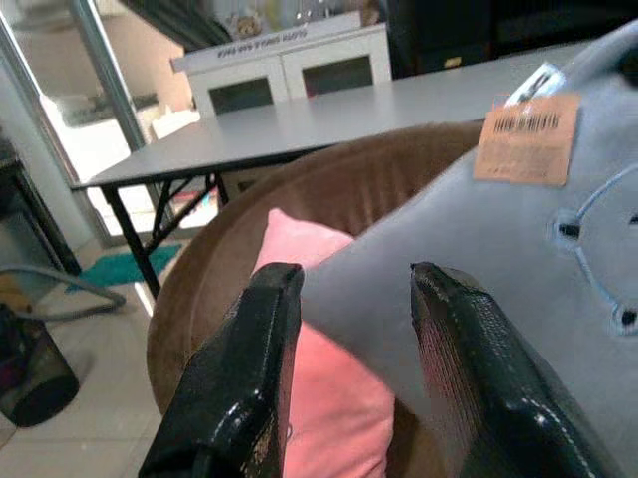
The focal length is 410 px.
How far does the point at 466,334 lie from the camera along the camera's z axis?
69 millimetres

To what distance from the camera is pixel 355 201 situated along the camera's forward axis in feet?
2.210

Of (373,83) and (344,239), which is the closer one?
(344,239)

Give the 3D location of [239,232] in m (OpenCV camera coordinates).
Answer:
(-0.131, -0.010, 0.636)

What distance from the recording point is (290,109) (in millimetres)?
1208

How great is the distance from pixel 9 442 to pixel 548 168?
1.572 metres

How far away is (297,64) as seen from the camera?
1.299 m

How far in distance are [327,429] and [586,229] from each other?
356 millimetres

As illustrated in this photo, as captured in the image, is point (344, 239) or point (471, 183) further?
point (344, 239)

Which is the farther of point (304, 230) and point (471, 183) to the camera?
point (304, 230)

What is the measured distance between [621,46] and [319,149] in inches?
24.72

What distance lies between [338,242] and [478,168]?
37.5 centimetres

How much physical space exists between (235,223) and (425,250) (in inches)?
18.55

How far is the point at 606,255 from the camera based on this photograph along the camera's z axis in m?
0.189

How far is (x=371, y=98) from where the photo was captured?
3.614ft

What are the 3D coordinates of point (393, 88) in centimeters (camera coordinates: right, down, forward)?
(19.9, -43.2, 115.8)

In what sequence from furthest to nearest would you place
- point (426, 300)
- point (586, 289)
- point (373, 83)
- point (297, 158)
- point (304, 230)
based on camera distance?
point (373, 83) → point (297, 158) → point (304, 230) → point (586, 289) → point (426, 300)

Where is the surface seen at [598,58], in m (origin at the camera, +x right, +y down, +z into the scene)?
(0.137, -0.090, 0.202)

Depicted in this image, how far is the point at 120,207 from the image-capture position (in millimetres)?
978

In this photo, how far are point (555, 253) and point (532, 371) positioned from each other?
0.160 m

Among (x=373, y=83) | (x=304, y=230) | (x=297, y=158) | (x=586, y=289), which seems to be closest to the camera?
(x=586, y=289)

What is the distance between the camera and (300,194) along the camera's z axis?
684mm

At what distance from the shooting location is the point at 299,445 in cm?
43.0
